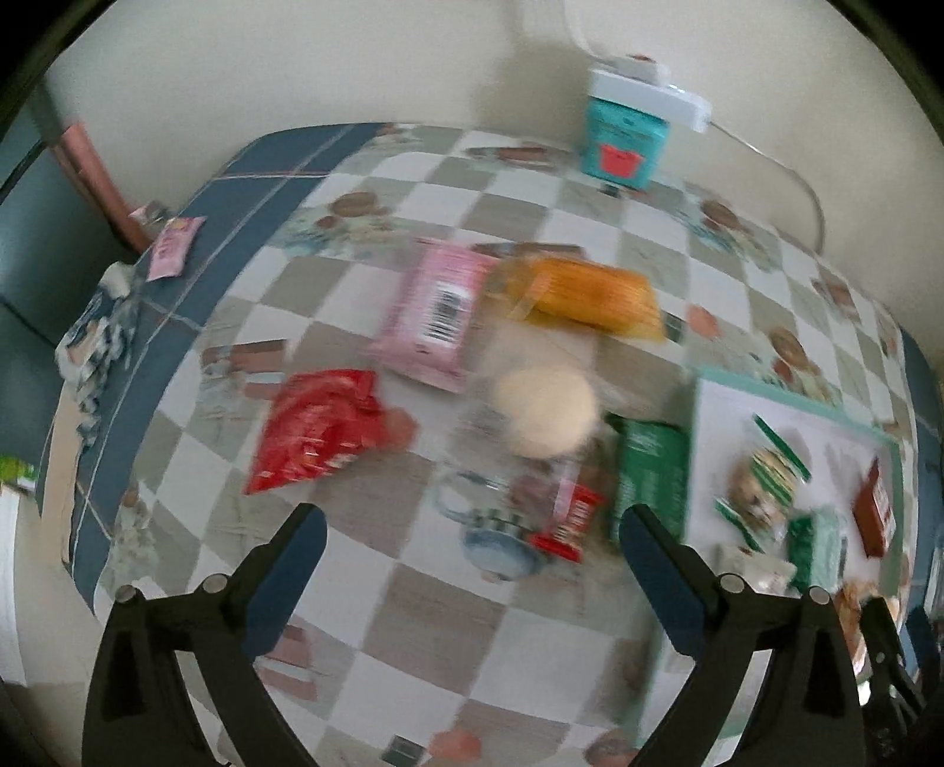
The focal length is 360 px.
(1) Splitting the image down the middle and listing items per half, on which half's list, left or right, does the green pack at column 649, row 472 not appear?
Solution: Left.
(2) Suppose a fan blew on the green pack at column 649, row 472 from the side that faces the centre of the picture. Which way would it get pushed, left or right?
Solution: Right.
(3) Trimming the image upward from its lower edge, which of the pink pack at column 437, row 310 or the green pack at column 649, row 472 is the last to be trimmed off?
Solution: The pink pack.
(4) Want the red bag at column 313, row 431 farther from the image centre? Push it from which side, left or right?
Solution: Right.
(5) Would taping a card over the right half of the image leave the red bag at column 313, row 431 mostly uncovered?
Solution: Yes.
